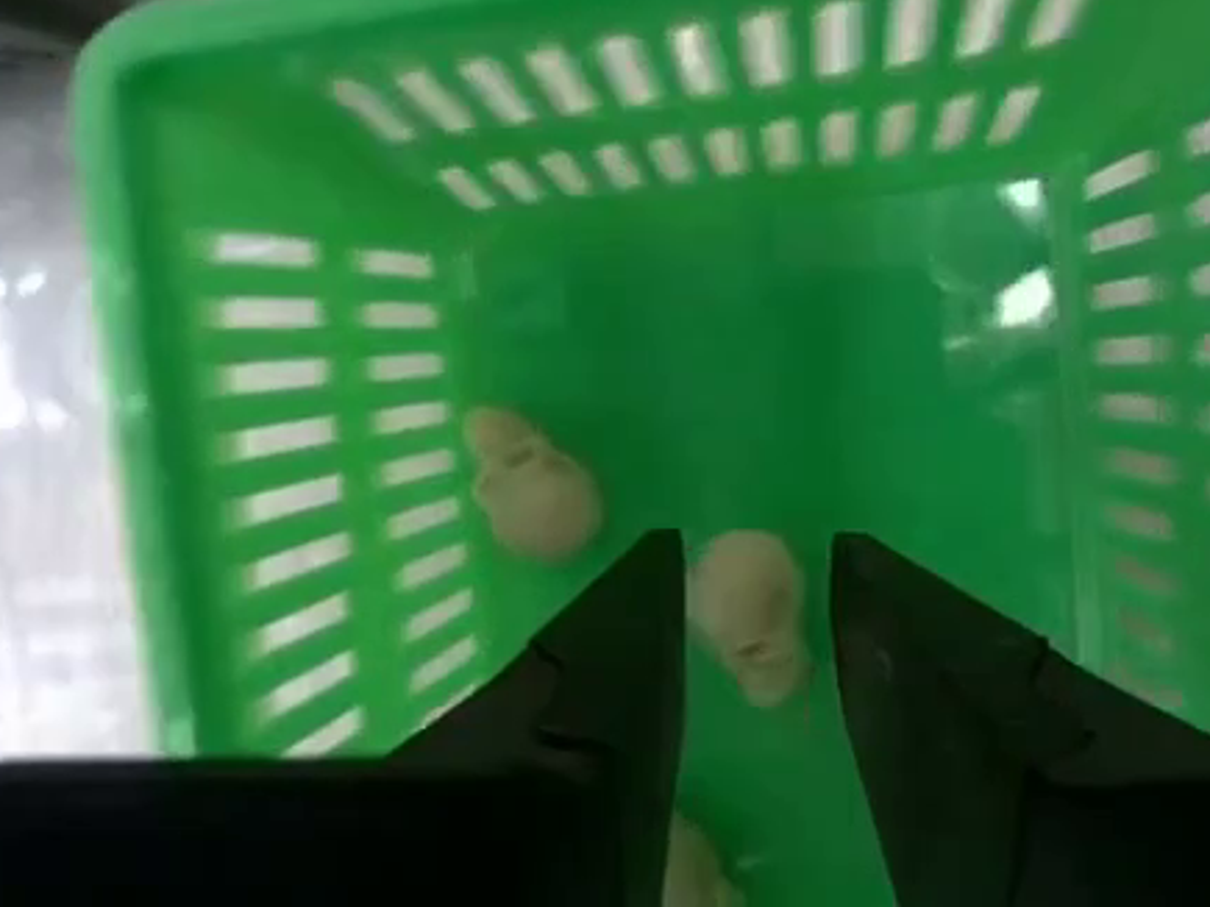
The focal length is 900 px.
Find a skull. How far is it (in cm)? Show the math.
Position in the image: (749, 613)
Edges: (738, 529), (757, 703)
Span in pixels = √((757 - 738)² + (703 - 529)²) = 175 px
Real span ≈ 2.5 cm
Distance from the camera = focal length × real span / span in pixels = 900 × 2.5 / 175 = 12.9 cm
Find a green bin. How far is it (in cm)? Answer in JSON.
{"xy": [1175, 435], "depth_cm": 10.1}
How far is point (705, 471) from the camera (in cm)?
13.2
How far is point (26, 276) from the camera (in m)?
0.150
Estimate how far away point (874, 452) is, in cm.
12.8
